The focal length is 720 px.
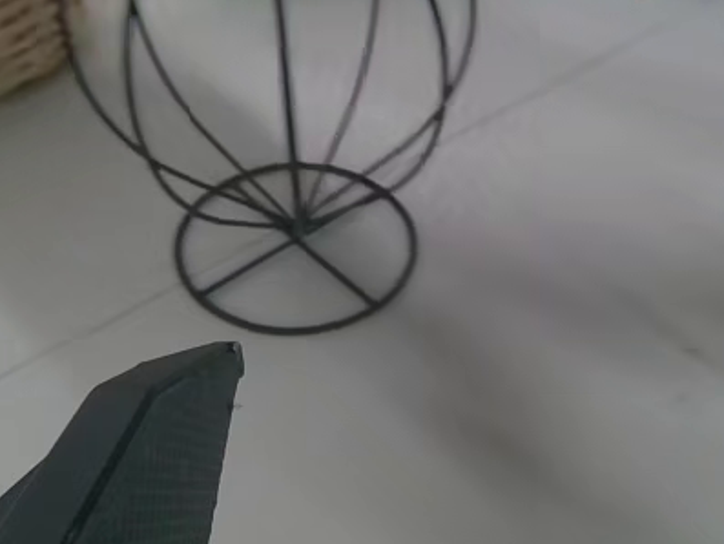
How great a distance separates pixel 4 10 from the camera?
1.395 ft

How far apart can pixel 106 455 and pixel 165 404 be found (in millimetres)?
11

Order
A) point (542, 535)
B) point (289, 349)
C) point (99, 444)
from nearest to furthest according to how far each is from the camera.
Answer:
point (99, 444)
point (542, 535)
point (289, 349)

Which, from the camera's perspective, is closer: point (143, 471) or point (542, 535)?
point (143, 471)

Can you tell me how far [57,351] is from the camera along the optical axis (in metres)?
0.332

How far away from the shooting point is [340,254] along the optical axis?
1.232 ft

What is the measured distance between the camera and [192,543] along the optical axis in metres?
0.082

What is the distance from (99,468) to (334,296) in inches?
11.44

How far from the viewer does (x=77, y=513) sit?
62mm

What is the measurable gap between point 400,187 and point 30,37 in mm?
233

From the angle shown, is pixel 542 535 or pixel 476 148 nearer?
pixel 542 535

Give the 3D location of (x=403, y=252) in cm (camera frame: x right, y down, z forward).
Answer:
(2.2, -1.0, 37.7)

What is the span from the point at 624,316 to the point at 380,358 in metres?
0.124

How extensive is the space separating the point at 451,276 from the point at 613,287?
0.084 metres

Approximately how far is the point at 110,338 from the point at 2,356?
0.149ft

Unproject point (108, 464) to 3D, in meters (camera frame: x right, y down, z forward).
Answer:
(-0.023, 0.018, 0.067)

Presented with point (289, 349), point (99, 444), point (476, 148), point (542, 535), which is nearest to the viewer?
point (99, 444)

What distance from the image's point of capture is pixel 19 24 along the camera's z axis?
434 mm

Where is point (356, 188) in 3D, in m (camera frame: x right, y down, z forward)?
(-0.002, -0.046, 0.411)

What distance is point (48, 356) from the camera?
32.9 centimetres

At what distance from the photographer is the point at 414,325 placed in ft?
1.126

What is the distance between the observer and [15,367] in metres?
0.325
